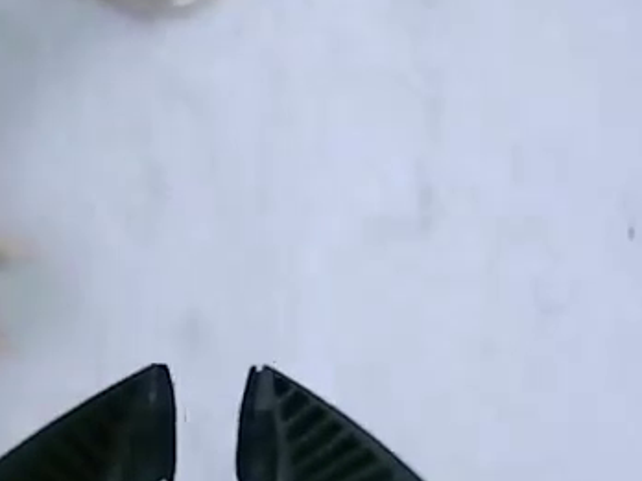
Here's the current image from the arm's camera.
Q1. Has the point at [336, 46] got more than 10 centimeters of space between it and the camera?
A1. yes

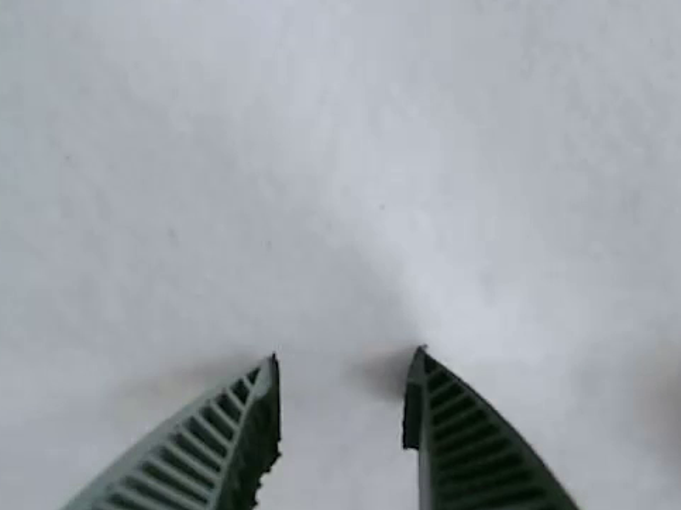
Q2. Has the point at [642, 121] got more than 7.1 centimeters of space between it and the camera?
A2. yes

